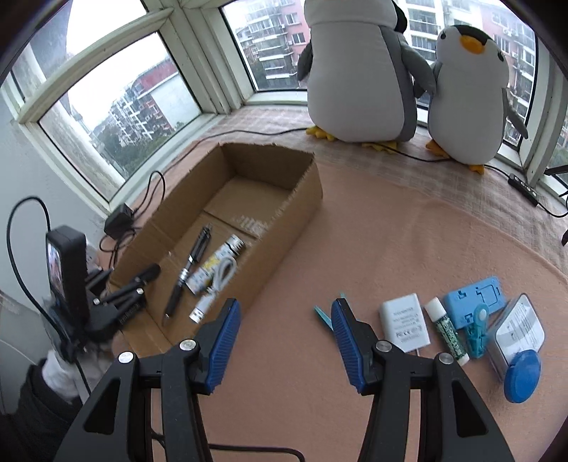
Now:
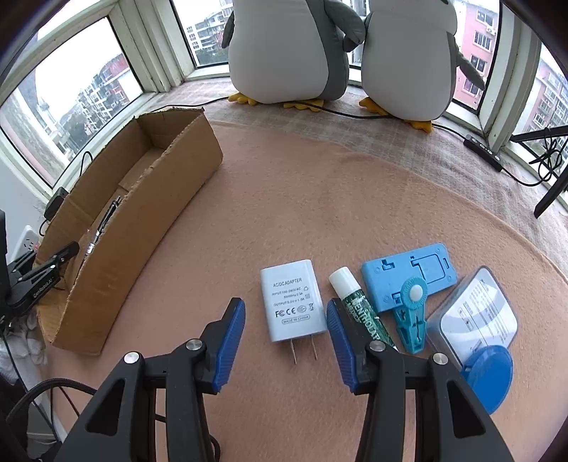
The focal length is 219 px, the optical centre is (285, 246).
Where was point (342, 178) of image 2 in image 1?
[425, 223]
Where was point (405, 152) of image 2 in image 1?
[467, 196]
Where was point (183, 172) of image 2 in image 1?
[300, 213]
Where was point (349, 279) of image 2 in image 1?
[439, 306]
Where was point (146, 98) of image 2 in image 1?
[206, 119]
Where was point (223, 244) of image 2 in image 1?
[338, 279]
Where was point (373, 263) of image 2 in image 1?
[452, 293]
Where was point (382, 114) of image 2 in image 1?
[446, 157]
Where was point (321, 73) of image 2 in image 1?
[397, 118]
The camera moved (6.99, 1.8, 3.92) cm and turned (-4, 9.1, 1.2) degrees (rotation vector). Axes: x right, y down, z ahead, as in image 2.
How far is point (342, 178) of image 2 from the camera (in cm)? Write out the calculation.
In image 1: (425, 223)
Lens distortion: too large to triangulate
Depth ≈ 19.0 cm
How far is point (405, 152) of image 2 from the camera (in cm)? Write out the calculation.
In image 1: (467, 196)
Lens distortion: too large to triangulate
Depth ≈ 20.1 cm
